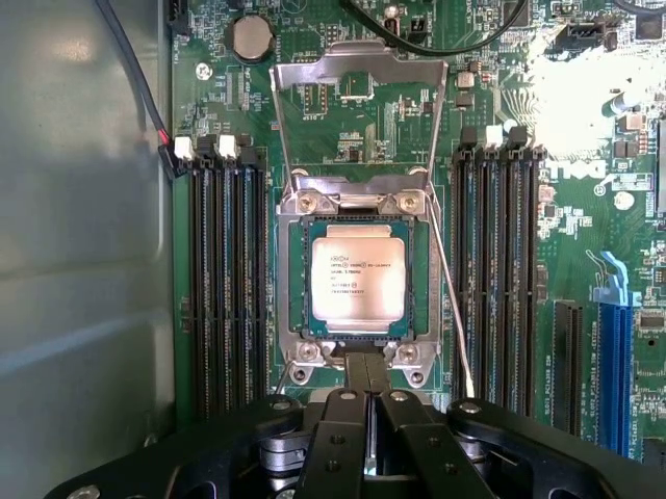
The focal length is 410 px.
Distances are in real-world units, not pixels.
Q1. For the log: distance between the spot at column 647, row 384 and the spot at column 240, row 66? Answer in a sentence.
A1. The 3D distance between the spot at column 647, row 384 and the spot at column 240, row 66 comes to 24.5 cm.

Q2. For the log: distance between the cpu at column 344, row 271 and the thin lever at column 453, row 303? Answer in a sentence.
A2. The 3D distance between the cpu at column 344, row 271 and the thin lever at column 453, row 303 comes to 5.2 cm.

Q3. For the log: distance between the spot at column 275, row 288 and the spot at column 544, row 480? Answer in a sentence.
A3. The 3D distance between the spot at column 275, row 288 and the spot at column 544, row 480 comes to 13.9 cm.

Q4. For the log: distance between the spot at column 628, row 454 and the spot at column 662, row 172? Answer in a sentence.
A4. The 3D distance between the spot at column 628, row 454 and the spot at column 662, row 172 comes to 12.8 cm.

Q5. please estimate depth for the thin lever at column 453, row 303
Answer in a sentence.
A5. The distance between the lens and the thin lever at column 453, row 303 is 19.0 cm.

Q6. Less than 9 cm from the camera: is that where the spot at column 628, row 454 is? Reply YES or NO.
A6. NO

